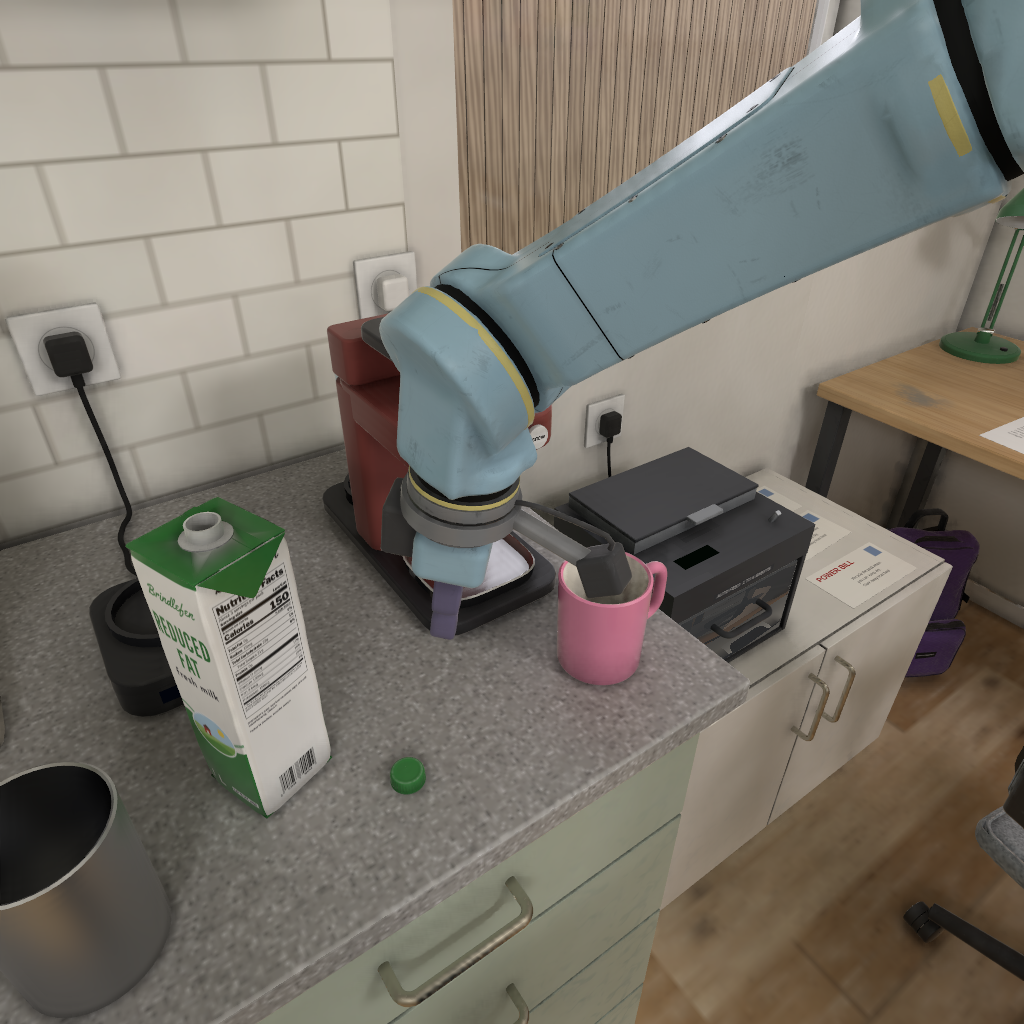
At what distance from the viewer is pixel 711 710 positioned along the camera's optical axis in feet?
2.031

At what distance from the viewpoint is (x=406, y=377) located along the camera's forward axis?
0.359 metres

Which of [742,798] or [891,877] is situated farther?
[891,877]

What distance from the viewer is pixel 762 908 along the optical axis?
4.504ft

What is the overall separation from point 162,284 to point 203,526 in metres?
0.457

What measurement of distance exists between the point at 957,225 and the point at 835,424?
577mm

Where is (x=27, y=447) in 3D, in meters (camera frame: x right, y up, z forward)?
(-0.521, 0.069, 0.776)

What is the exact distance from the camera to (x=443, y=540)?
1.290ft

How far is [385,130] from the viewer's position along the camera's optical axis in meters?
0.837

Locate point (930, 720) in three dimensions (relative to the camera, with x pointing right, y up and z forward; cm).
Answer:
(101.3, -50.5, 174.7)

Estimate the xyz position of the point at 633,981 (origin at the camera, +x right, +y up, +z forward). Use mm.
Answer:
(164, -632, 972)

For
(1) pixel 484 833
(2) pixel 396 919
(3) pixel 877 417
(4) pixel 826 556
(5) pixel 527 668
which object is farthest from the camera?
(3) pixel 877 417

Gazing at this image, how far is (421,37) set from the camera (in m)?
0.814

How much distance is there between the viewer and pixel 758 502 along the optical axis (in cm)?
114.6

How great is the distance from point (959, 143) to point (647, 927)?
93.9 centimetres

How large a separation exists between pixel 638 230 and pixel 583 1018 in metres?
1.003

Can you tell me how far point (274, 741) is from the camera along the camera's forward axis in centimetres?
50.2

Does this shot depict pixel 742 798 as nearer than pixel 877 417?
Yes

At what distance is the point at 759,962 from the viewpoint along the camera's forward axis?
4.244 feet

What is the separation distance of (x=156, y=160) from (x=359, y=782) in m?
0.632

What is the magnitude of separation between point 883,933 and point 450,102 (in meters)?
1.555

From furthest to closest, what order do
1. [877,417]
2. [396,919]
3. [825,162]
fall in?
[877,417] > [396,919] > [825,162]
